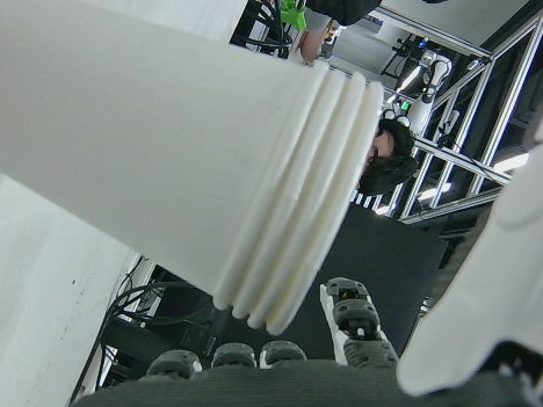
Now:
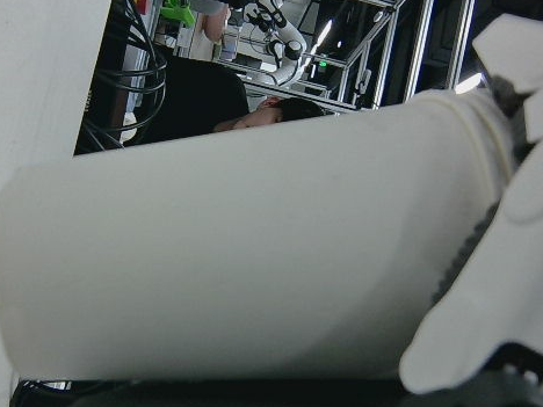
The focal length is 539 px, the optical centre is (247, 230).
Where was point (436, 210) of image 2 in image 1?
out of view
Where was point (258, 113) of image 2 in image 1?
hidden
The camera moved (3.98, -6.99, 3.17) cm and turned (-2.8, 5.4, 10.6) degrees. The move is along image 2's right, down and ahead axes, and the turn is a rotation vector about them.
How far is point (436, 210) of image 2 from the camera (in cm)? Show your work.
In image 1: out of view, so can't triangulate
Depth by eye ≈ 10.8 cm
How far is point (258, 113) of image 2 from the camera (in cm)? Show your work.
In image 1: hidden, so can't triangulate
Depth by eye ≈ 133.0 cm
